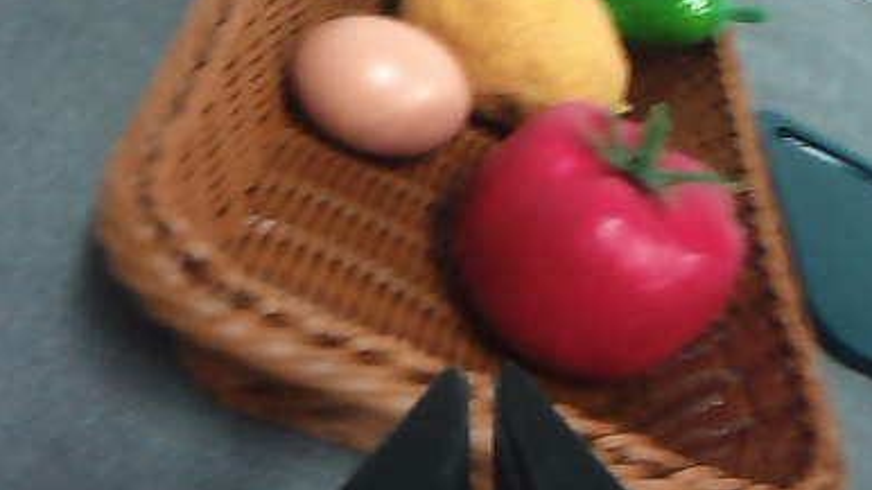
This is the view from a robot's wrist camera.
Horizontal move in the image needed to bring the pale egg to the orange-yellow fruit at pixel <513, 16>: right.
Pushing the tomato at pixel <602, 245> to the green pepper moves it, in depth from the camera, farther
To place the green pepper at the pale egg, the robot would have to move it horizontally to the left in the image.
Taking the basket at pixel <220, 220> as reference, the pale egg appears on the right side in the photo.
